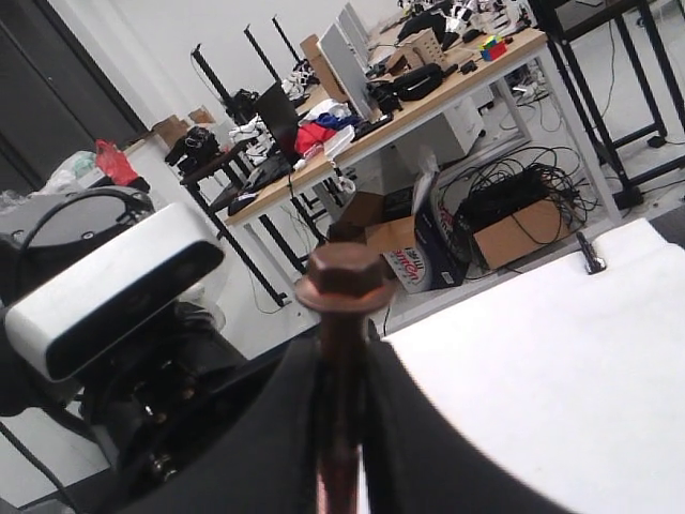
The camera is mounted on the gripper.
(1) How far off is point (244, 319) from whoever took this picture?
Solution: It's 9.7 feet away.
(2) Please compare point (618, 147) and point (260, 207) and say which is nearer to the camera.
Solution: point (260, 207)
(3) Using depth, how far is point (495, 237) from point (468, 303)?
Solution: Somewhere around 4.3 feet.
